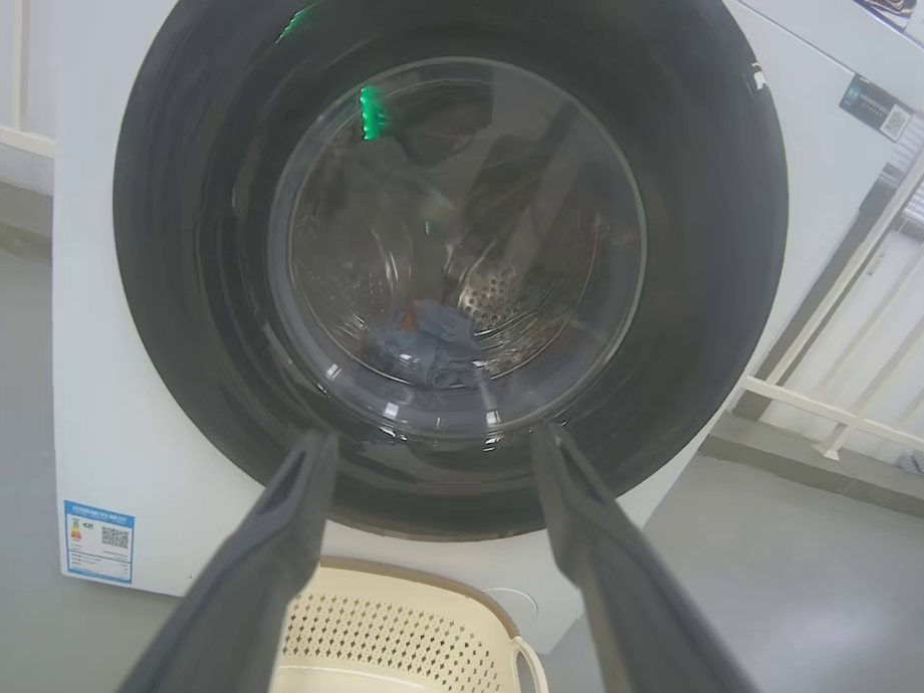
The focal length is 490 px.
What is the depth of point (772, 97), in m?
0.31
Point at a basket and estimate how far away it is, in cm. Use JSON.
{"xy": [402, 646], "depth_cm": 53.2}
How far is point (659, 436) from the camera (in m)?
0.40
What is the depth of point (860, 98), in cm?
34.2
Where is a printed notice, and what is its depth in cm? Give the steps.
Pixel: (98, 528)
Opposite edges: (65, 540), (132, 543)
Span in pixels = √((132 − 65)² + (543 − 540)²) = 67 px
Physical span ≈ 6.8 cm
Distance from the camera = focal length × physical span ÷ span in pixels = 490 × 6.8 ÷ 67 = 49.7 cm
